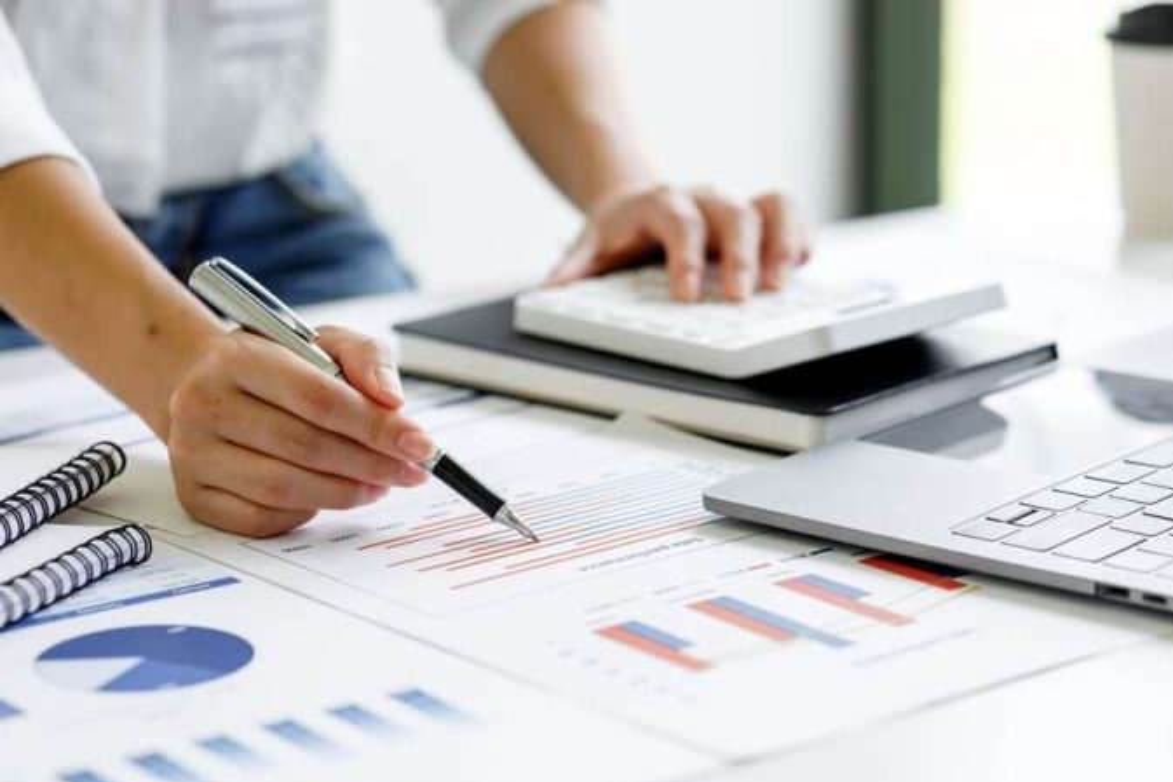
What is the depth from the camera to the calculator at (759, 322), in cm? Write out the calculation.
Edge pixels: (522, 294), (975, 316)
True span across the view ≈ 17.2 cm
Span in the image = sqrt((975 - 522)^2 + (316 - 294)^2) = 454 px
Focal length ≈ 3600 px
Distance from the camera = focal length * true span / span in the image = 3600 * 17.2 / 454 = 136.4 cm
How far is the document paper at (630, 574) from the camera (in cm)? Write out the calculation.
Edge pixels: (227, 555), (1144, 635)
True span across the view ≈ 29.8 cm
Span in the image = sqrt((1144 - 227)^2 + (635 - 555)^2) = 920 px
Distance from the camera = focal length * true span / span in the image = 3600 * 29.8 / 920 = 116.6 cm
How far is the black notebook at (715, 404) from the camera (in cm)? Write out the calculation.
Edge pixels: (394, 325), (1048, 367)
True span across the view ≈ 24.6 cm
Span in the image = sqrt((1048 - 394)^2 + (367 - 325)^2) = 655 px
Distance from the camera = focal length * true span / span in the image = 3600 * 24.6 / 655 = 135.2 cm
